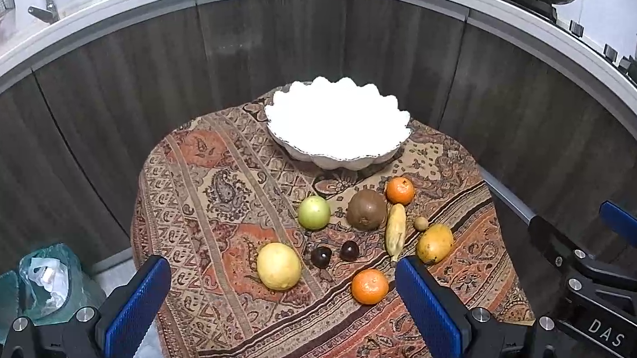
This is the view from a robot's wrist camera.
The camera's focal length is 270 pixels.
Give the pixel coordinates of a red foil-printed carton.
Not in view.
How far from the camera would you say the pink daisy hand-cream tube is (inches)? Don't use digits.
Not found.
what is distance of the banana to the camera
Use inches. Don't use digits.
Fourteen inches.
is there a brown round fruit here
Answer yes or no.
Yes.
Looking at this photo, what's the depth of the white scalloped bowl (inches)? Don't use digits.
Twenty-three inches.
